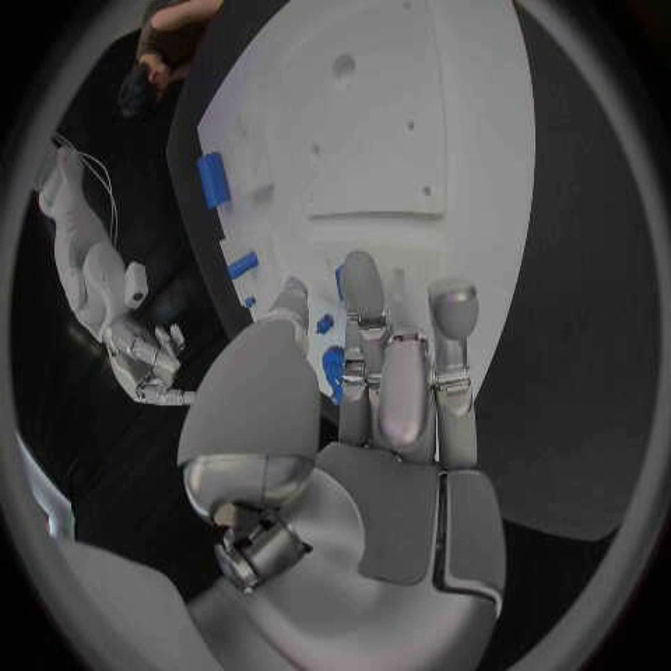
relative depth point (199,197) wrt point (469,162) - 0.22 meters
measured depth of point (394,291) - 0.14 meters
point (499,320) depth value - 0.10 meters
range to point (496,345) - 0.11 meters
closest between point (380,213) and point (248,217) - Point (380,213)
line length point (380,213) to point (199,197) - 0.40 meters
